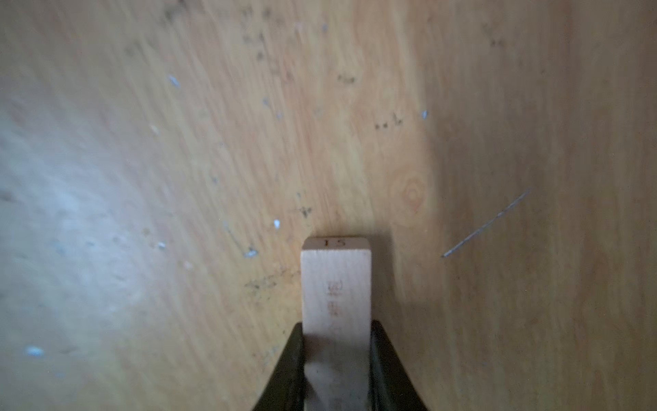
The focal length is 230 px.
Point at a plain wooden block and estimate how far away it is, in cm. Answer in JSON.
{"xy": [336, 259], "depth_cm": 7.6}
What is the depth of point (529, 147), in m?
0.111
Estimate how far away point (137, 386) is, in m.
0.091
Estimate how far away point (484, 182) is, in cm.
10.9
